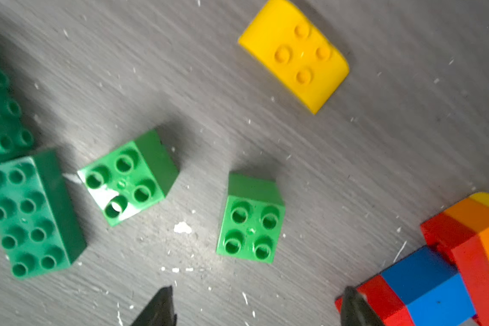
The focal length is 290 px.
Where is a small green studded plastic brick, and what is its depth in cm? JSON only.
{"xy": [256, 211], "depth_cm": 15.0}
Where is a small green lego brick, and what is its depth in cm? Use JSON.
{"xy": [130, 179], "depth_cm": 14.8}
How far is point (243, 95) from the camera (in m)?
0.18
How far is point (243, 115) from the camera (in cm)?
18.0
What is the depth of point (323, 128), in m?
0.18
